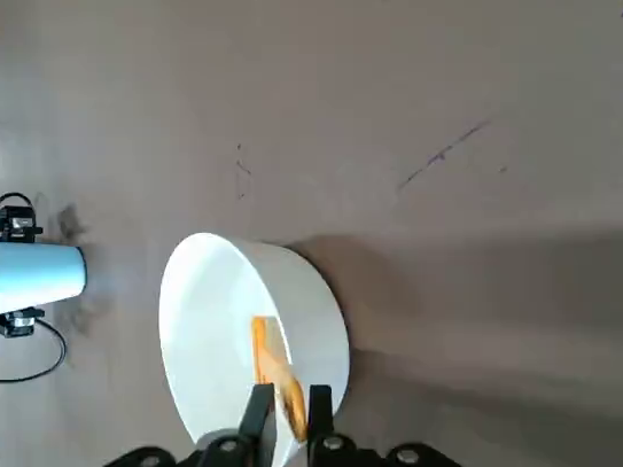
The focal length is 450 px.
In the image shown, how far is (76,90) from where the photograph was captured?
46.9 centimetres

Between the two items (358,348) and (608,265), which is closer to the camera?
(608,265)

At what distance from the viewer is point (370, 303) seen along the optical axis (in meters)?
0.197

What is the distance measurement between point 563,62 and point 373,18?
3.20 inches

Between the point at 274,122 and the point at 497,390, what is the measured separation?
16.5cm

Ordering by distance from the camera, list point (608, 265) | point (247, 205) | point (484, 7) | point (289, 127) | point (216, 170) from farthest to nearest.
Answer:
point (216, 170) > point (247, 205) > point (289, 127) > point (484, 7) > point (608, 265)

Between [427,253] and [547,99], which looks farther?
[427,253]

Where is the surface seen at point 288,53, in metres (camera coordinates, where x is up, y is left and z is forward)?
(0.090, 0.011, 0.225)

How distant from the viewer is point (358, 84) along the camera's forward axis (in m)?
0.194

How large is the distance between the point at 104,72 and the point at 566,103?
395mm

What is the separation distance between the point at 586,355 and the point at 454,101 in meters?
0.096

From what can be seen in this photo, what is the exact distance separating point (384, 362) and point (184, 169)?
0.652 ft

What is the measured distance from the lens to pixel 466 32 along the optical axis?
6.17 inches

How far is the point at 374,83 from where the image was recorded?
0.615 feet

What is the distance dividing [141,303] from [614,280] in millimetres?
357

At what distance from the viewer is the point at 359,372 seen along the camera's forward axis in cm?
20.5

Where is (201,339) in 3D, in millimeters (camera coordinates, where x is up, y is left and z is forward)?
(-61, 63, 255)

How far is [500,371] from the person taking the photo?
155 millimetres

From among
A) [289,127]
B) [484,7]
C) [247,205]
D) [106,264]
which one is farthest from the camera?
[106,264]

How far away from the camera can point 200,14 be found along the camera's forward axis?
283 millimetres

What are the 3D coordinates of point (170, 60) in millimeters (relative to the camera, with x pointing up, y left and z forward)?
(122, 99, 316)

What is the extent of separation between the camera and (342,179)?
8.05 inches

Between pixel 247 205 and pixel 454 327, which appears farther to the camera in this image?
pixel 247 205
